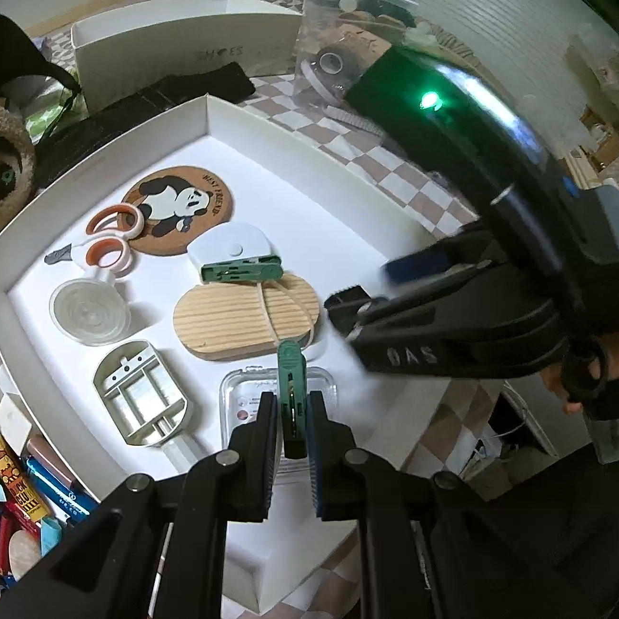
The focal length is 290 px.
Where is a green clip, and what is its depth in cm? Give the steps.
Pixel: (290, 381)
Opposite edges: (291, 340), (294, 459)
Span in the image = √((294 − 291)² + (459 − 340)²) = 119 px
Actual span ≈ 4.9 cm
Distance = focal length × actual span ÷ span in the image = 290 × 4.9 ÷ 119 = 11.9 cm
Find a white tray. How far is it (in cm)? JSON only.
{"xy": [92, 157], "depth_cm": 17.0}
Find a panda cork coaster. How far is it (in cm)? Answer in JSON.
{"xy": [179, 209], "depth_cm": 20.7}
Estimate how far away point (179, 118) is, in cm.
21.3
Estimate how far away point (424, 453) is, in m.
0.190
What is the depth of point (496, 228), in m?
0.061
